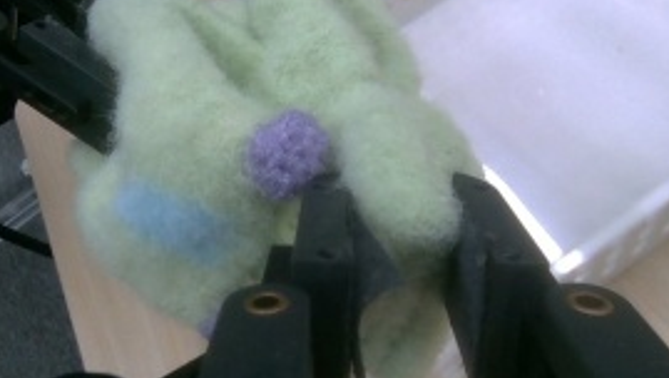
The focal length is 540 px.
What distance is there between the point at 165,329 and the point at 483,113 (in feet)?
0.670

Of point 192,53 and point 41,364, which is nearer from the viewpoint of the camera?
point 192,53

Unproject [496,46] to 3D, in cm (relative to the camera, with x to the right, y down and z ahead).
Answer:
(9.3, -8.2, 30.6)

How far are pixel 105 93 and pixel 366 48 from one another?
2.73 inches

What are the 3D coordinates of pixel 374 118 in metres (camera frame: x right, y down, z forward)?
(0.007, -0.012, 0.089)

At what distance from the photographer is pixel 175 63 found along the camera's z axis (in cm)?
10.2

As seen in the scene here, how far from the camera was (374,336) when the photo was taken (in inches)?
3.69

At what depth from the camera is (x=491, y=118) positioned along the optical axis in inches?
11.19

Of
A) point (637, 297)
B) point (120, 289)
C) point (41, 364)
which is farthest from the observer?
point (41, 364)

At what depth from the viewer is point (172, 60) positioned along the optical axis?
0.102 metres

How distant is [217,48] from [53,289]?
4.034ft

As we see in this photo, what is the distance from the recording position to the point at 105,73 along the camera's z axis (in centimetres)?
13.2

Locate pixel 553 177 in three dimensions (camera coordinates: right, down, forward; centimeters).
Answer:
(10.5, -0.5, 25.7)

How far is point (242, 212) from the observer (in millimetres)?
93

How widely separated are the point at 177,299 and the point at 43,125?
0.370 m

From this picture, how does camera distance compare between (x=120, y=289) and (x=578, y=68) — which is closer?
(x=578, y=68)

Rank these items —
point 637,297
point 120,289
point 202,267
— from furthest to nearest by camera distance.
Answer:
1. point 120,289
2. point 637,297
3. point 202,267

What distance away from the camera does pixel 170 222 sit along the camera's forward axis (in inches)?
3.77

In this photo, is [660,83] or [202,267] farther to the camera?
[660,83]

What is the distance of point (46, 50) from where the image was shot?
13.1cm

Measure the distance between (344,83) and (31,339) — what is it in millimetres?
1247

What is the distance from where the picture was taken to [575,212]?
245mm

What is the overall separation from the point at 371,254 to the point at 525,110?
0.225 meters
